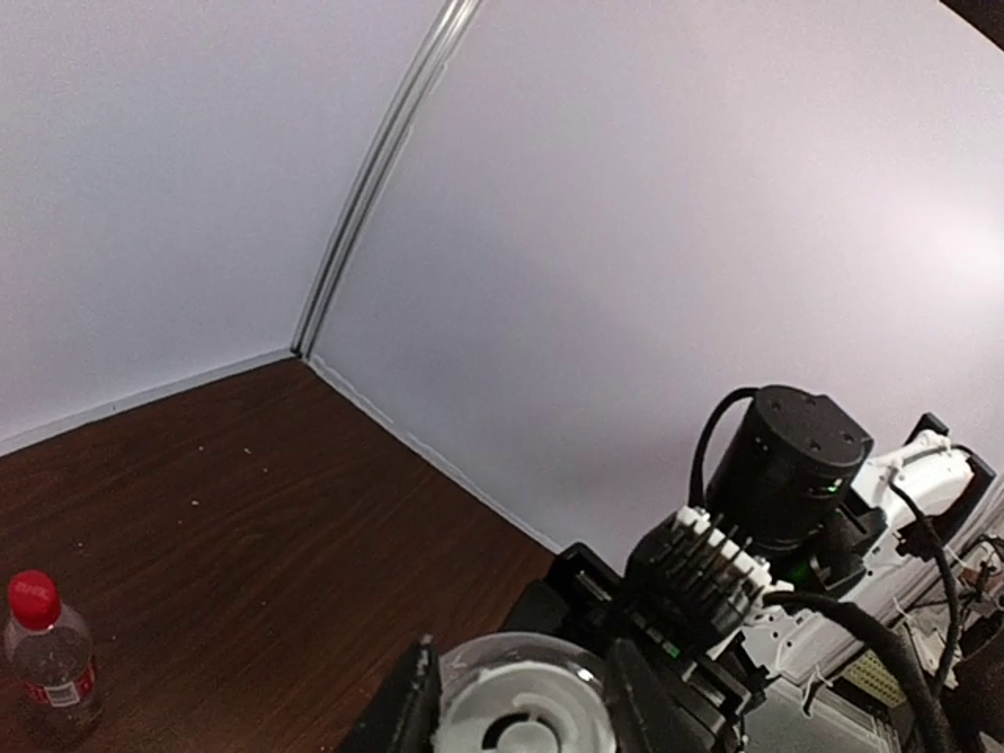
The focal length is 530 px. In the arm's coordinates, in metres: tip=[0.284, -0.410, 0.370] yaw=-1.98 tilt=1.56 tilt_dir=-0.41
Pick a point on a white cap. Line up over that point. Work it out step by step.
White cap: pixel (518, 714)
Spot straight below the gripper: below the image
Error right in the image ≈ -0.003 m
Error up in the image ≈ -0.014 m (as if seen from straight overhead; perspective puts the point's pixel above the landing spot)
Image right, in the arm's axes = (cos(yaw), sin(yaw)) = (cos(-1.98), sin(-1.98)) = (-0.398, -0.917)
Image up, in the arm's axes = (-sin(yaw), cos(yaw)) = (0.917, -0.398)
Move = error right × image right + error up × image up = -0.003 × (-0.398, -0.917) + (-0.014) × (0.917, -0.398) = (-0.012, 0.008) m
Target = tip + move = (0.284, -0.410) + (-0.012, 0.008) = (0.272, -0.402) m
Length of the move = √((-0.012)² + 0.008²) = 0.014 m
Already lined up (within 0.02 m)? 0.014 < 0.02, so yes
